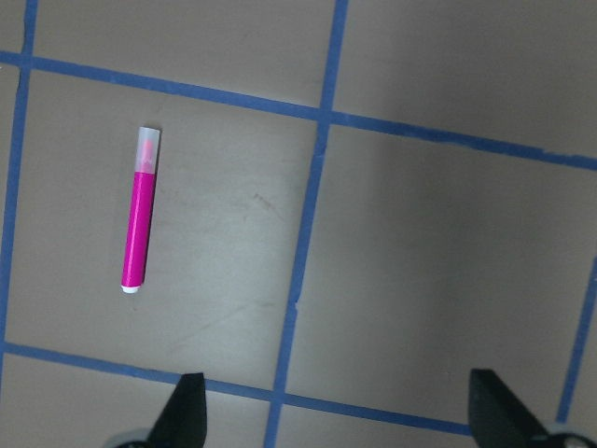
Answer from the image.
the magenta pen horizontal offset from tool tip (millimetres; use signs: + is right) = -138
forward fingertip travel left to the magenta pen (millimetres) = 191
up/down move to align with the magenta pen (tool frame) (millimetres; count up as positive) = 69
